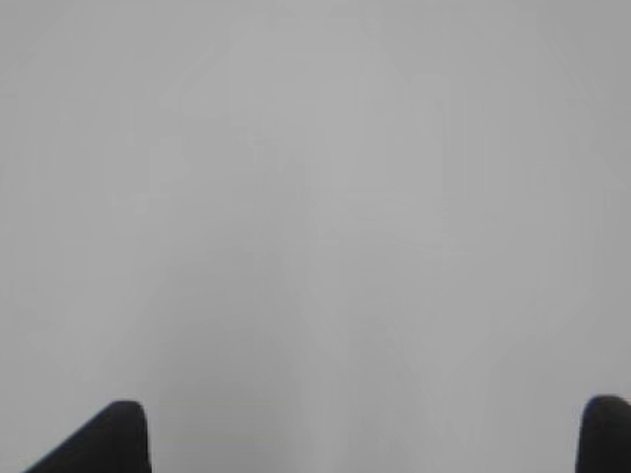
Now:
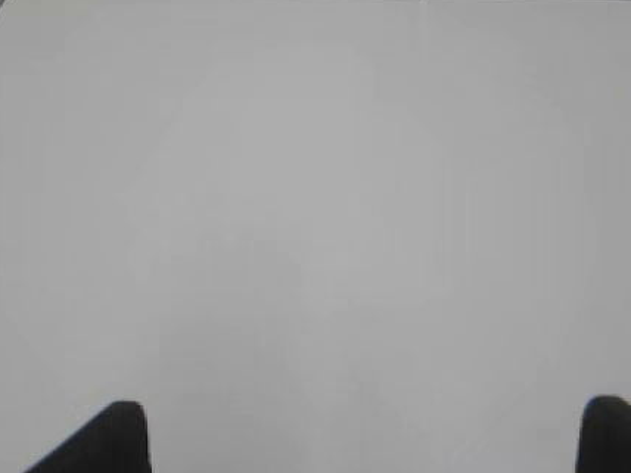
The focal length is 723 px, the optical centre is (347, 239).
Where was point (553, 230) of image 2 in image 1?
[565, 164]
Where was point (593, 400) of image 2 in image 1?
on the gripper
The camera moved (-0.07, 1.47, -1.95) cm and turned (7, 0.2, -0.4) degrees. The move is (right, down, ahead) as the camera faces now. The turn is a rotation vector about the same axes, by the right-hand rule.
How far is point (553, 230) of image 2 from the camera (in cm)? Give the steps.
Match in image 1: (565, 164)
Lens distortion: small
Corrected for the turn = (565, 164) rotated by (-7, -0.2, 0.4) degrees = (561, 254)
Disparity in y = 254 - 230 = 24 px
Pixels from centre = 254 - 239 = 15 px
Depth = (focal length × move down - pixels from centre × move ahead) / disparity = (723 × 1.47 - 15 × (-1.95)) / 24 = (1062.81 - (-29.25)) / 24 = 1092.06 / 24 = 45.5 cm
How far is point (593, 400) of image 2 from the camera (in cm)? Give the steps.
Match in image 1: it moves with the camera, so can't triangulate
Depth by eye ≈ 37.1 cm
